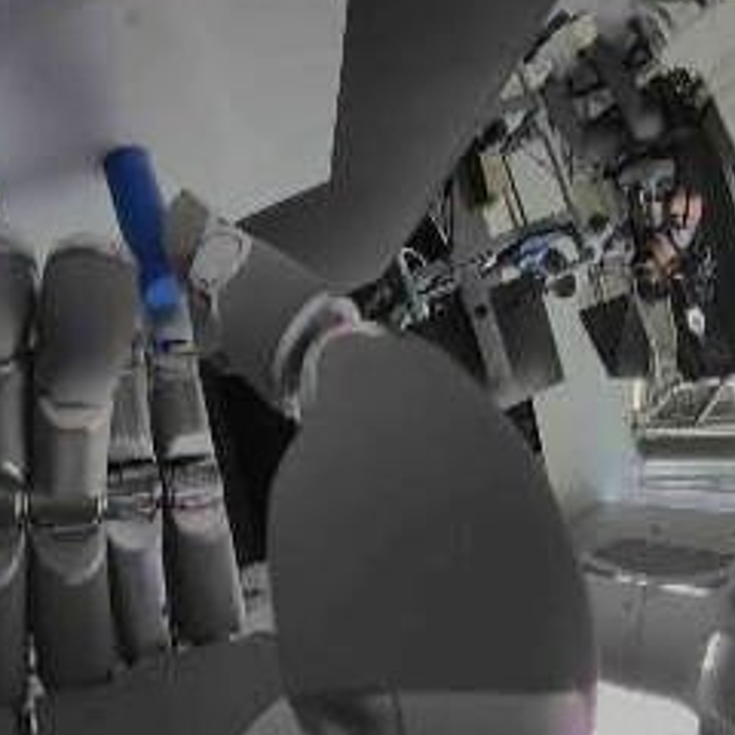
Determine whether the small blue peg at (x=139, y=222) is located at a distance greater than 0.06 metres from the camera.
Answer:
yes
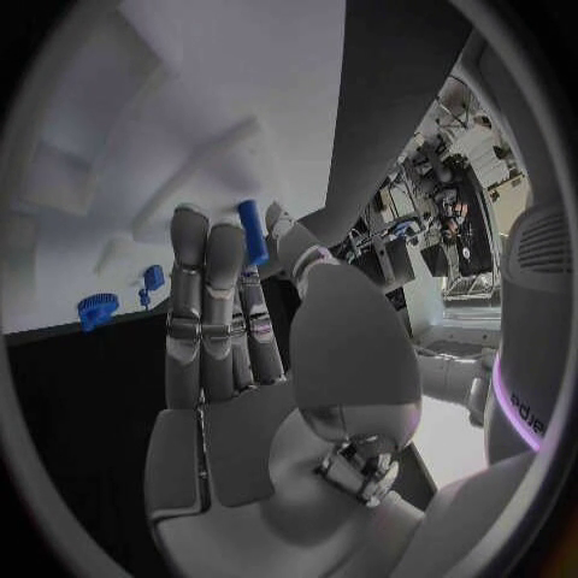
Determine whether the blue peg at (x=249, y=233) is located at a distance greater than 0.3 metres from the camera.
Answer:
no
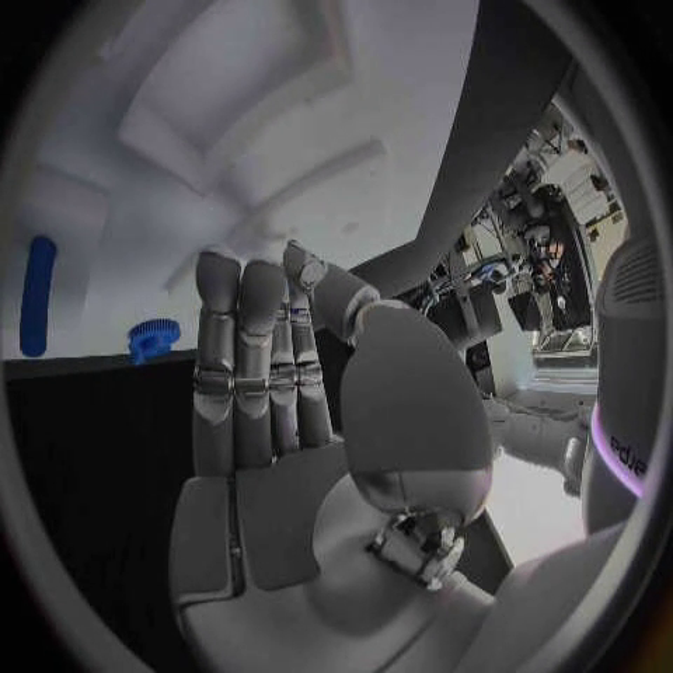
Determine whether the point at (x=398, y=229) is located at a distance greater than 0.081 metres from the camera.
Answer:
yes
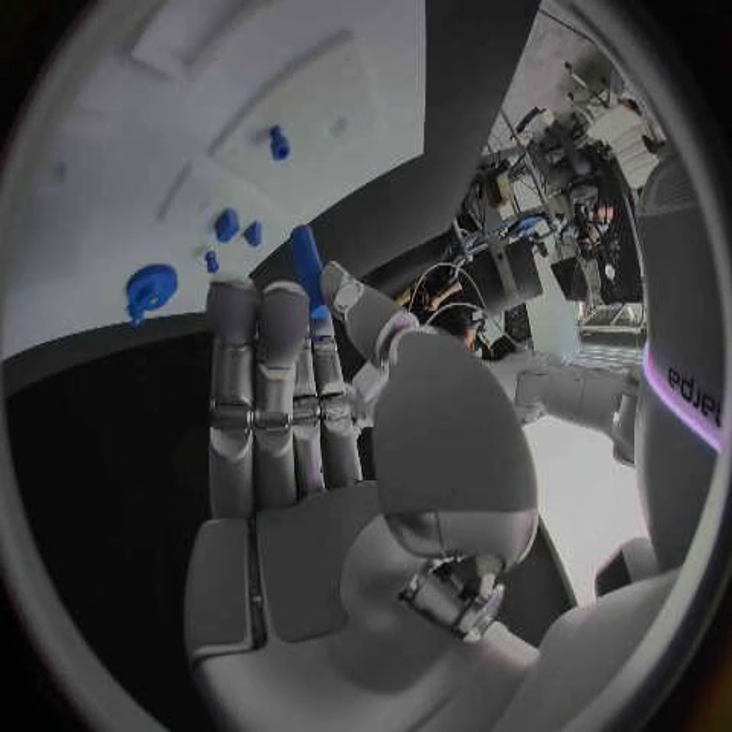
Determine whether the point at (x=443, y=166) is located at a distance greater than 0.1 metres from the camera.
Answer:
yes
